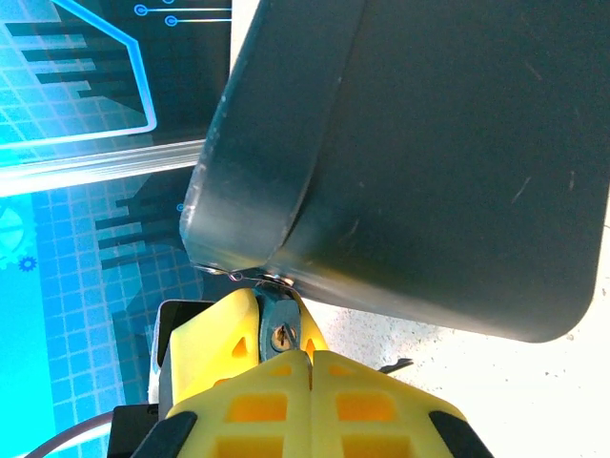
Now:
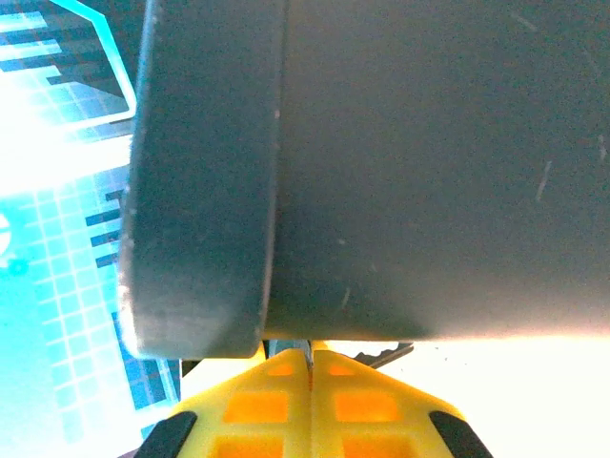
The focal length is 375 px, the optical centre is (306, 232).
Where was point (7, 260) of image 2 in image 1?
[17, 255]
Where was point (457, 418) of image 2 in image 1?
on the gripper
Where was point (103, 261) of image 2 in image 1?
[108, 264]
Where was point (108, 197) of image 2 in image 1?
[118, 204]
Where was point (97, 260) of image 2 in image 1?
[103, 262]
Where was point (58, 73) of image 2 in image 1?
[89, 88]
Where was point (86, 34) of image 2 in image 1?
[119, 56]
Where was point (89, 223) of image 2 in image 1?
[98, 227]
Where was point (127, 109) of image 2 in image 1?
[146, 124]
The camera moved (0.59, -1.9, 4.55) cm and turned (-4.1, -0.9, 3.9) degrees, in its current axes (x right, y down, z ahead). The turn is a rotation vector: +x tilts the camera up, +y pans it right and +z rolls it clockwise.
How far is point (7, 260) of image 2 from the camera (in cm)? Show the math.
In image 1: (17, 255)
Lens distortion: small
With the camera's turn undone = (17, 255) rotated by (4.1, 0.9, -3.9) degrees = (29, 247)
Shift in x = 29 - 7 = 22 px
Pixels from centre = 29 - 306 = -277 px
Depth = (focal length × move right - pixels from centre × move ahead) / shift = (375 × 0.59 - (-277) × 4.55) / 22 = (221.25 - (-1260.35)) / 22 = 1481.6 / 22 = 67.3 cm
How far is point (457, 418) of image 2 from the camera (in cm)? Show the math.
In image 1: it moves with the camera, so can't triangulate
Depth ≈ 6.1 cm
